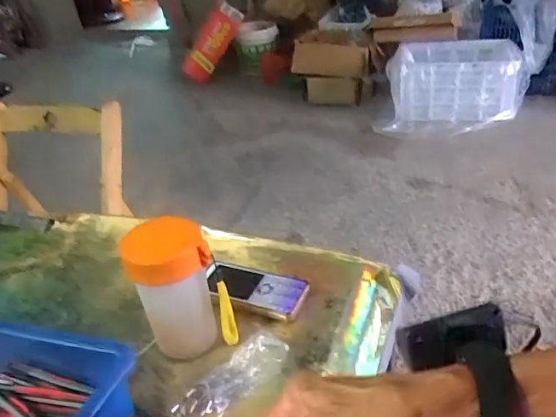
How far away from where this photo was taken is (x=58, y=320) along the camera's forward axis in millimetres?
577

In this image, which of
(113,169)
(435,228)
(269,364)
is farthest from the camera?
(435,228)

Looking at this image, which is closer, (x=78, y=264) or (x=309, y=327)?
(x=309, y=327)

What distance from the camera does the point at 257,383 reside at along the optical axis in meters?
0.465

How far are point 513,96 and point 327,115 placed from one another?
841 millimetres

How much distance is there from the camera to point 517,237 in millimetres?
1464

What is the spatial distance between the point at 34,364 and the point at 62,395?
50mm

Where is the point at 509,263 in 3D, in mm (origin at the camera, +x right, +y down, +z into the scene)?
(638, 153, 1355)

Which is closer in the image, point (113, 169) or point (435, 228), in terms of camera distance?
point (113, 169)

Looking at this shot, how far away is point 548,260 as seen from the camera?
1355 mm

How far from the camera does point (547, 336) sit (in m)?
1.173

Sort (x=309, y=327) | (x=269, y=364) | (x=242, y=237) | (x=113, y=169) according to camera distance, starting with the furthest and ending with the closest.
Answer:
(x=113, y=169)
(x=242, y=237)
(x=309, y=327)
(x=269, y=364)

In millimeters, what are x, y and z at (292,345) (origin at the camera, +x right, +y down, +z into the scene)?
(14, 137, 507)

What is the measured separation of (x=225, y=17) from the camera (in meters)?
2.440

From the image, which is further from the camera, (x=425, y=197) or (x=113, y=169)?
(x=425, y=197)

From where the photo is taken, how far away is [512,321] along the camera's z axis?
1.212 meters

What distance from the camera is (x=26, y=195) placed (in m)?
1.270

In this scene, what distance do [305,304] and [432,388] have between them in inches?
11.14

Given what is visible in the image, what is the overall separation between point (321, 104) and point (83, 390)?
2.151 meters

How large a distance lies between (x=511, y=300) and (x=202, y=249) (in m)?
1.080

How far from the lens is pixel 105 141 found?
116.1 centimetres

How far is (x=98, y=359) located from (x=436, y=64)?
6.200 ft

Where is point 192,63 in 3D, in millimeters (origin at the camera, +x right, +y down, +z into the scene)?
(-468, -798, 2823)
